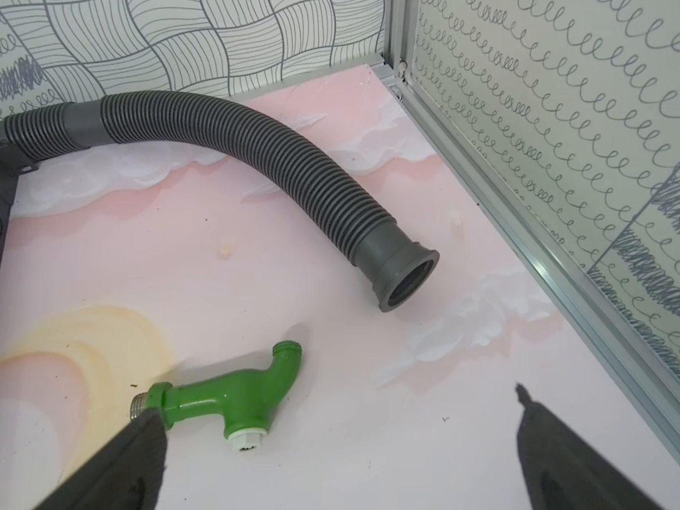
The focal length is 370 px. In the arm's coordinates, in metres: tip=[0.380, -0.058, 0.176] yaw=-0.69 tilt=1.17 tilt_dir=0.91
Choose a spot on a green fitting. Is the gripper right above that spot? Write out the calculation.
Green fitting: at (232, 396)
Going straight down, the gripper lands at: (354, 500)
Offset right in the image ≈ -0.074 m
Offset up in the image ≈ 0.045 m
Image right, in the arm's axes = (cos(yaw), sin(yaw)) = (cos(-0.69), sin(-0.69)) = (0.771, -0.637)
Image up, in the arm's axes = (-sin(yaw), cos(yaw)) = (0.637, 0.771)
Move = offset right * image right + offset up * image up = -0.074 * (0.771, -0.637) + 0.045 * (0.637, 0.771) = (-0.028, 0.082) m
Goal = tip + move = (0.380, -0.058) + (-0.028, 0.082) = (0.352, 0.024) m
Distance to move = sqrt((-0.028)^2 + 0.082^2) = 0.087 m
Lined up (within 0.02 m)? 0.087 >= 0.02, so no
